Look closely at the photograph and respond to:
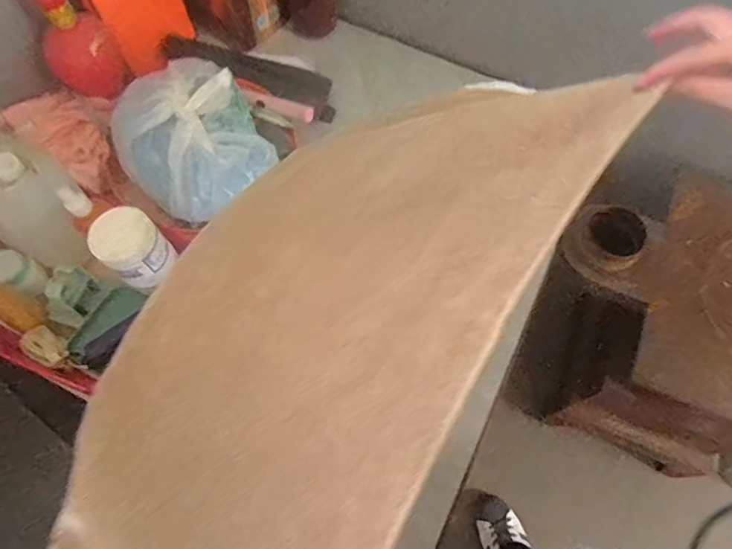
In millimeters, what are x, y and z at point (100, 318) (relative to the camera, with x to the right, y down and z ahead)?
(-380, 62, 756)

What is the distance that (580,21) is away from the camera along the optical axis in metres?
0.83

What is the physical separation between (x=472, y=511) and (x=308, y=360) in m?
0.87

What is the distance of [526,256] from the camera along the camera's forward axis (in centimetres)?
42.1

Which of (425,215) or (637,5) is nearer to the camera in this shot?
(425,215)

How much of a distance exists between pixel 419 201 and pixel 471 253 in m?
0.07

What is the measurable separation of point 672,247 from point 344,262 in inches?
24.54

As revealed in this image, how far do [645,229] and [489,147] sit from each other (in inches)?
18.81

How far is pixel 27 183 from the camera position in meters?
0.62

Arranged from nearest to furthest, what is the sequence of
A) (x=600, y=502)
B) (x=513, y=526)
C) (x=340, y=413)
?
(x=340, y=413) < (x=513, y=526) < (x=600, y=502)

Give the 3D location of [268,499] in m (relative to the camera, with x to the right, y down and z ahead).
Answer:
(-0.074, 0.170, 0.399)

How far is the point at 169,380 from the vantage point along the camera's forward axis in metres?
0.45

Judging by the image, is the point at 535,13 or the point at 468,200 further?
the point at 535,13

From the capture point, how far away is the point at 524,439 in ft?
4.17

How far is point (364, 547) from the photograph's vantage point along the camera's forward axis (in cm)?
35.8

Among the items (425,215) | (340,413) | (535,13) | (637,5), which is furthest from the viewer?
(535,13)

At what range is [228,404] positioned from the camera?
1.411 feet

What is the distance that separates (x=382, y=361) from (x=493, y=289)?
0.10 metres

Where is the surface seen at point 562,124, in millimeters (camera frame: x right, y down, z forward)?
(173, -132, 466)

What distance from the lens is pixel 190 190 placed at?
0.74 m

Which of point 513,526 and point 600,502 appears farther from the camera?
point 600,502

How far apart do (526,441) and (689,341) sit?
1.926ft

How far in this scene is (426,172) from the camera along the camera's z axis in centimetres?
47.3
